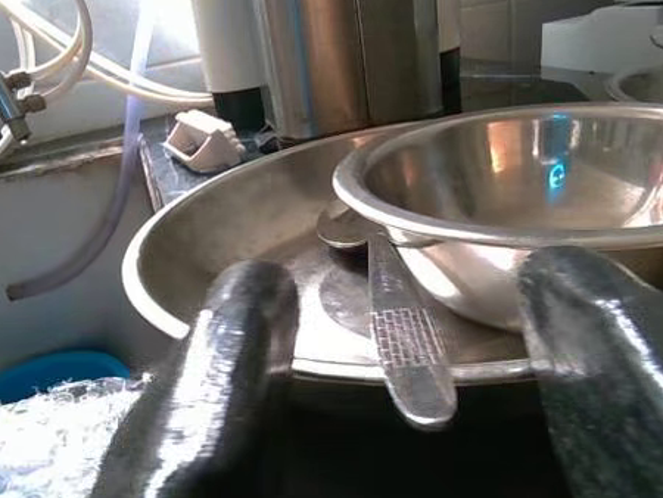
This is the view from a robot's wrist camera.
### Find the distance between the spot at pixel (31,161) and the camera.
around 48.3 cm

### Let me know the depth of the spot at pixel (271,65).
around 35.3 cm

### Which of these is closer to the viewer: the spot at pixel (323,313) or the spot at pixel (165,189)?
the spot at pixel (323,313)

### what's the real distance the spot at pixel (271,65) to the spot at pixel (509,333)
around 25.0 cm

